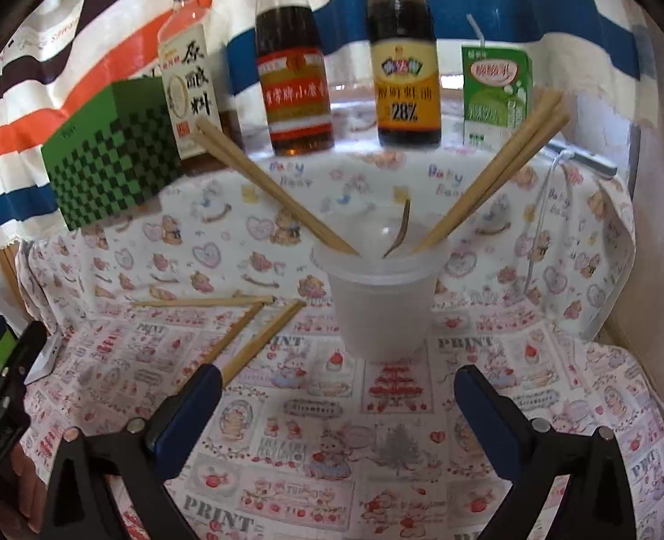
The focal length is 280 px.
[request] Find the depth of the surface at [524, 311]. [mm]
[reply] 222 mm
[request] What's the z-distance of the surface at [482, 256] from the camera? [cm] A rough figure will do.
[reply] 24 cm
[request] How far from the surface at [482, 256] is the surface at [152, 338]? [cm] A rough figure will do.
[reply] 37 cm
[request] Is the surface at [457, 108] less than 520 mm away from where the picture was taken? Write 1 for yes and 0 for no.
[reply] 1
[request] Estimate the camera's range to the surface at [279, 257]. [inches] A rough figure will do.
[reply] 11 in
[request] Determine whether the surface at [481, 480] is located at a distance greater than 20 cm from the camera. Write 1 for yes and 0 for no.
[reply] 0
